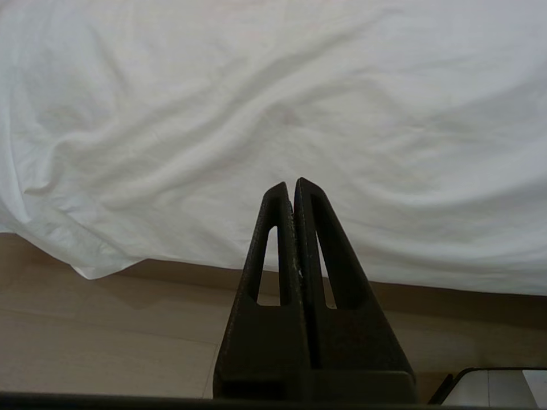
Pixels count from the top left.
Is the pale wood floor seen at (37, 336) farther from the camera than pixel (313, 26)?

Yep.

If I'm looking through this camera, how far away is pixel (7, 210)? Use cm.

Roughly 46.4 cm.

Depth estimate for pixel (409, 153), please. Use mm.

Roughly 362 mm.

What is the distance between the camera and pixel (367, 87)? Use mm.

Roughly 356 mm.

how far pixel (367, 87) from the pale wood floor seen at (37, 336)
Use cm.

Roughly 83.8 cm.

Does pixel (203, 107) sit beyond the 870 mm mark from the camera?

Nope.

